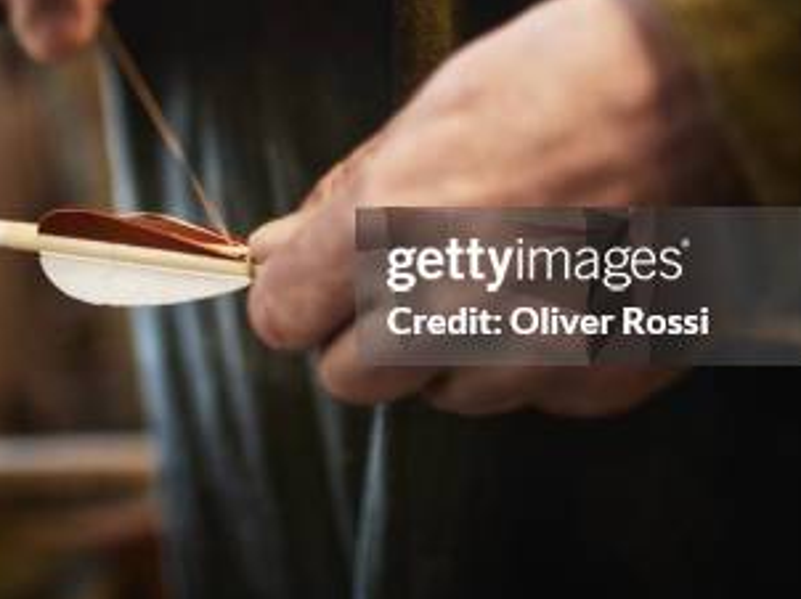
Input: How far off is the sleeve cuff @ column 794, row 59 from the white feather @ column 133, row 282 in inches?
Output: around 7.9 inches
Input: Length of the straight line joining the surface at column 444, row 276 and the surface at column 603, row 382 in inches?
Output: around 2.4 inches
Input: Out of the sleeve cuff @ column 794, row 59 and the white feather, which is closer in?
Output: the sleeve cuff
Input: Need depth of the surface at column 279, row 62 from the camera. Use inches.
Output: around 19.7 inches
